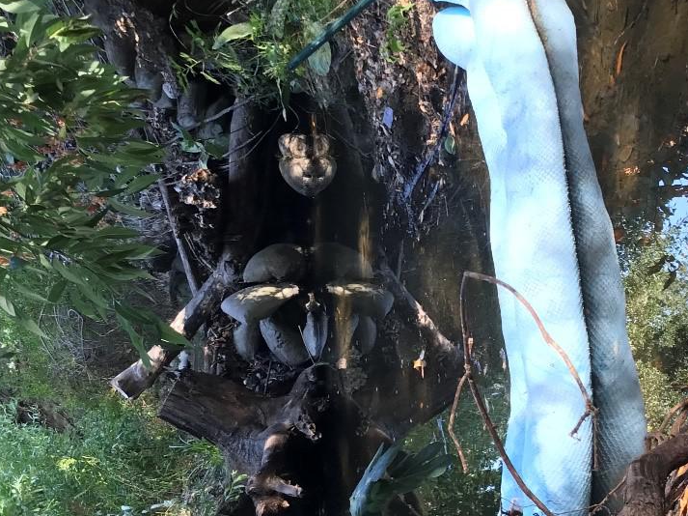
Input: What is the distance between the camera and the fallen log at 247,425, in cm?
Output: about 281.5 centimetres
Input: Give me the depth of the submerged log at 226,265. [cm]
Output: about 319.5 centimetres
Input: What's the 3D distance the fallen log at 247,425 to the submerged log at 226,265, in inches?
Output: about 26.7 inches
